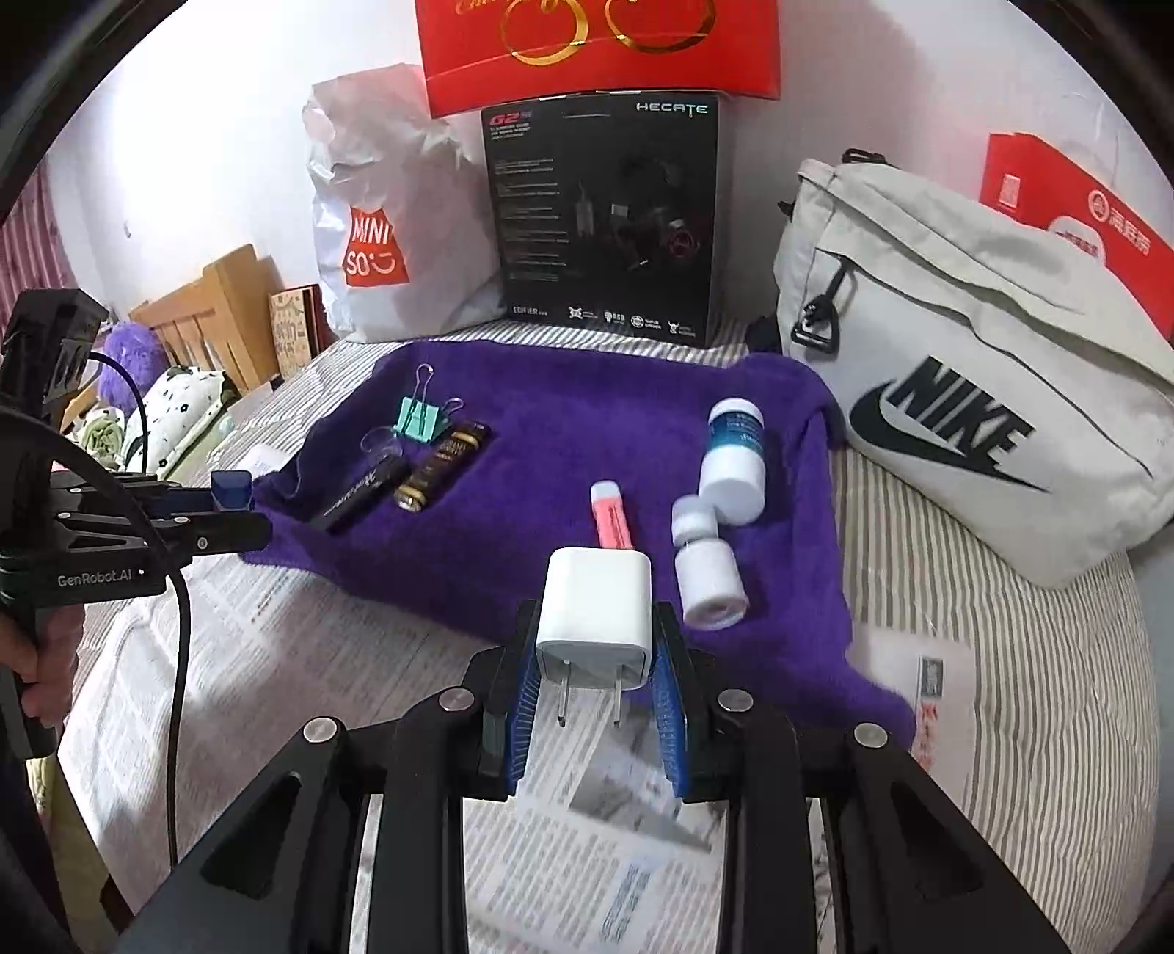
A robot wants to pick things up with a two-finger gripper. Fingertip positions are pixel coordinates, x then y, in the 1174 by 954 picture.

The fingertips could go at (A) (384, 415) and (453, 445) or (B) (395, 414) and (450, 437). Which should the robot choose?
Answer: B

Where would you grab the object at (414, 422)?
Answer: [[394, 416], [451, 434]]

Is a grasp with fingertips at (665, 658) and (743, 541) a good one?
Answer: Yes

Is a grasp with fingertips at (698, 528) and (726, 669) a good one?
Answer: Yes

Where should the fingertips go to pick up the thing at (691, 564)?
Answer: [[655, 597], [753, 587]]

